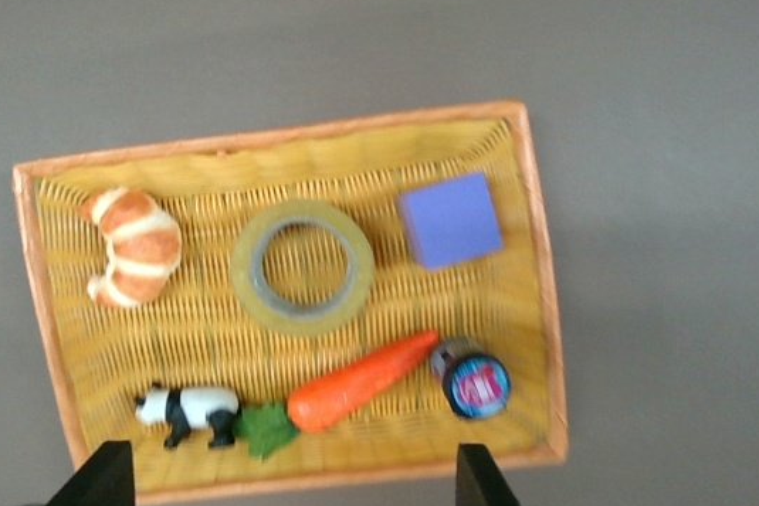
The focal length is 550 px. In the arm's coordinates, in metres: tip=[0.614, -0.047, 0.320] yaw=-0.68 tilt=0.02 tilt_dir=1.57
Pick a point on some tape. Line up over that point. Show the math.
Tape: at (304, 267)
Going straight down, the gripper lands at: (322, 320)
Offset right in the picture ≈ -0.016 m
Offset up in the picture ≈ 0.041 m
Picture right, in the arm's axes = (cos(yaw), sin(yaw)) = (cos(-0.68), sin(-0.68)) = (0.778, -0.629)
Picture up, in the arm's axes = (-sin(yaw), cos(yaw)) = (0.629, 0.778)
Move = offset right · picture right + offset up · picture up = -0.016 · (0.778, -0.629) + 0.041 · (0.629, 0.778) = (0.013, 0.042) m
New position = tip + move = (0.614, -0.047) + (0.013, 0.042) = (0.627, -0.005) m
Distance to move = √(0.013² + 0.042²) = 0.044 m
Lined up before moving (within 0.02 m)? 0.044 ≥ 0.02, so no
